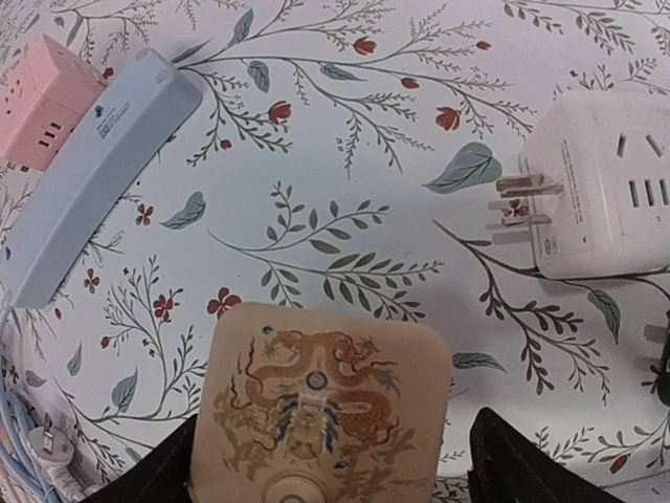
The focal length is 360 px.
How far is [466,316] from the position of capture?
0.135 metres

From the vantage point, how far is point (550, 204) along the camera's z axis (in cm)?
10.8

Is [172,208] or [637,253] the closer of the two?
[637,253]

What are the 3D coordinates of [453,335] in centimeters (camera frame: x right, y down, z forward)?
(4.7, 3.4, 13.5)

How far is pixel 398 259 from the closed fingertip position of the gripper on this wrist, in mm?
73

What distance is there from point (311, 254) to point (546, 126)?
0.104 m

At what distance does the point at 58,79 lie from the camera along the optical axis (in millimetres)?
127

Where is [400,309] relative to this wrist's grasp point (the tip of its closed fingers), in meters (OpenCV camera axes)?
(0.024, -0.029, 0.047)

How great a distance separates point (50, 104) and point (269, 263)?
14.6 centimetres

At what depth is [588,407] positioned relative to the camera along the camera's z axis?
119 mm

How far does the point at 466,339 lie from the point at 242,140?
0.439 ft

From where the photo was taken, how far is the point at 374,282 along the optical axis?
0.471 feet

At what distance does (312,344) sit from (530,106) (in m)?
0.141

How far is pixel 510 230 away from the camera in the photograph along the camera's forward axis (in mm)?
135

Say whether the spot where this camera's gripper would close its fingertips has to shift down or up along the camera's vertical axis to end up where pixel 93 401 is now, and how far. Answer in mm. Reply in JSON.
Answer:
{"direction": "down", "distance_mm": 38}

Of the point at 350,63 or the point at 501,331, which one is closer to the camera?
the point at 501,331

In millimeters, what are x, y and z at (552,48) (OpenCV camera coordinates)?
(109, -101, 138)

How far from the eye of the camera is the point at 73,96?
0.467ft

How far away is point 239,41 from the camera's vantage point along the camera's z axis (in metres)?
0.170

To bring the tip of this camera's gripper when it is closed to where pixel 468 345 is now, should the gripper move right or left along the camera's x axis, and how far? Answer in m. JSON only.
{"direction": "right", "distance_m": 0.052}

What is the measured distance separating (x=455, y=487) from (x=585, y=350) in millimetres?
82

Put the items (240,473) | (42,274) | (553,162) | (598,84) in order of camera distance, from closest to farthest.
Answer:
(240,473)
(553,162)
(598,84)
(42,274)

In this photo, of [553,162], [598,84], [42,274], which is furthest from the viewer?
[42,274]

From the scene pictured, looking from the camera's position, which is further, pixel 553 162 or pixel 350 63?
pixel 350 63

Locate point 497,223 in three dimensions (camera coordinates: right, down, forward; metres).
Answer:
(0.066, -0.011, 0.136)

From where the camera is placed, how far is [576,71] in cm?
13.4

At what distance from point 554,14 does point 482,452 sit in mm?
206
